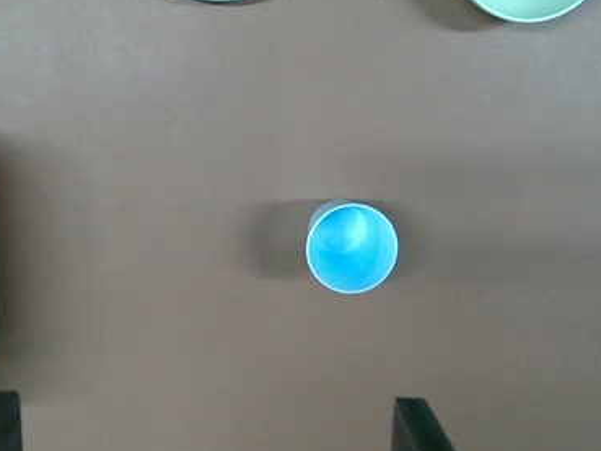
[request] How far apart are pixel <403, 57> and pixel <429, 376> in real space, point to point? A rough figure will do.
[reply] approx 319 millimeters
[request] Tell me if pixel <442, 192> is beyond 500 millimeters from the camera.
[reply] yes
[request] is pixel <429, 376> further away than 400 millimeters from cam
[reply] yes
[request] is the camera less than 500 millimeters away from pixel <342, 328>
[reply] no
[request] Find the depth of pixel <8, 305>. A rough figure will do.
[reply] Looks like 613 millimeters.
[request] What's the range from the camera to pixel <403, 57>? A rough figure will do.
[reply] It's about 590 millimeters away.
